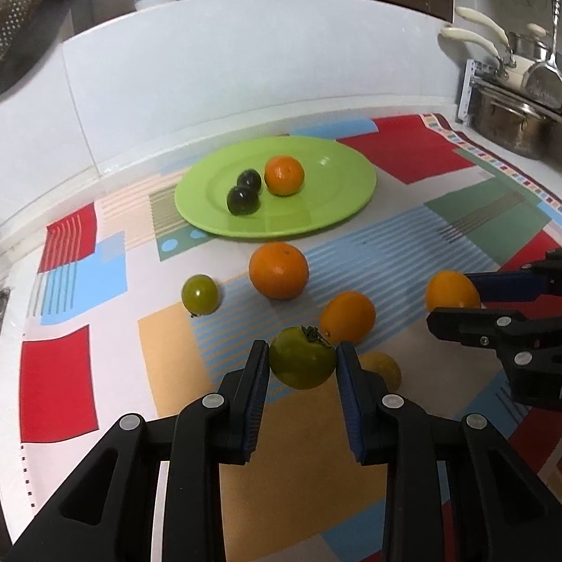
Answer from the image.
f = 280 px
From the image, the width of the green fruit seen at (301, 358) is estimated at 2.5 cm.
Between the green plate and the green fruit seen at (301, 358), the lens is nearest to the green fruit.
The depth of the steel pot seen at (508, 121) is 38.3 cm.
